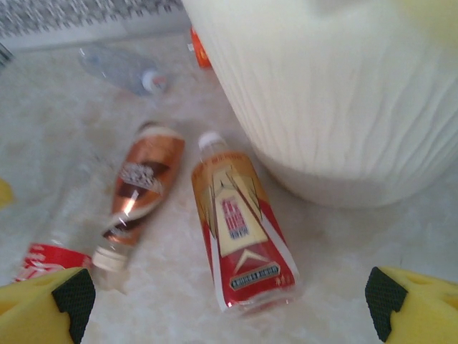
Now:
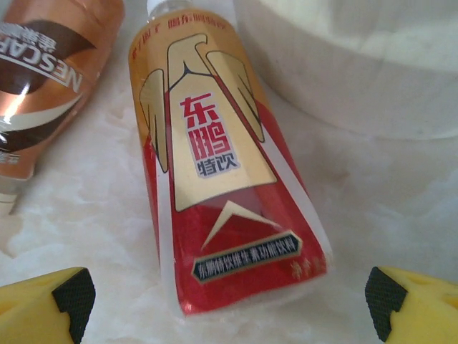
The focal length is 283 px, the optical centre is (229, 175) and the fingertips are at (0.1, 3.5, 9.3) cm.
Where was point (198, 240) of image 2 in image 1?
[232, 269]
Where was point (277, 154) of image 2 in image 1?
[269, 226]
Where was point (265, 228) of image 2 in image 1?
[263, 262]
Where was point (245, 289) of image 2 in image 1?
[254, 292]
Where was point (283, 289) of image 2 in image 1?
[272, 291]
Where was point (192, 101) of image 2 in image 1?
[226, 202]
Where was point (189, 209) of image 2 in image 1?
[227, 255]
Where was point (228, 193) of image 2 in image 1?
[245, 246]
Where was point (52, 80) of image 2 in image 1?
[150, 190]
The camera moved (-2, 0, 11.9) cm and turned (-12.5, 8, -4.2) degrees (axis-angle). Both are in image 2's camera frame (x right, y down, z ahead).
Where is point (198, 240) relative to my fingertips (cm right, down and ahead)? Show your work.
Match in image 1: (232, 269)
Lens distortion: small, but the point shifts too little to triangulate reliably
Depth by eye ≈ 9.9 cm
Right of the camera = (x - centre x) × depth / focal length = (198 - 229) × 9.9 / 283 = -1.1 cm
Down from the camera = (y - centre y) × depth / focal length = (240 - 175) × 9.9 / 283 = 2.3 cm
From the fingertips = (right, down, depth) - fingertips = (-1.1, 2.3, 9.9) - (0.1, 3.5, 9.3) = (-1.2, -1.2, 0.6) cm
Would the fingertips close on that exact spot? maybe
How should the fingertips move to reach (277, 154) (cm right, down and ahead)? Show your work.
Match in image 1: (269, 226)
Lens distortion: small
With the camera's turn undone = (269, 226) rotated by (12.5, -8, 4.2) degrees = (227, 165)
Parallax in x = 227 - 277 = -50 px
Pixels from centre = 227 - 229 = -2 px
Depth = (focal length × move right - pixels from centre × move ahead) / parallax = (283 × (-2) - (-2) × 11.9) / (-50) = (-566 - (-23.8)) / (-50) = -542.2 / (-50) = 10.8 cm
Right of the camera = (x - centre x) × depth / focal length = (277 - 229) × 10.8 / 283 = 1.8 cm
Down from the camera = (y - centre y) × depth / focal length = (154 - 175) × 10.8 / 283 = -0.8 cm
From the fingertips = (right, down, depth) - fingertips = (1.8, -0.8, 10.8) - (0.1, 3.5, 9.3) = (1.7, -4.3, 1.5) cm
Would the fingertips close on that exact spot? no
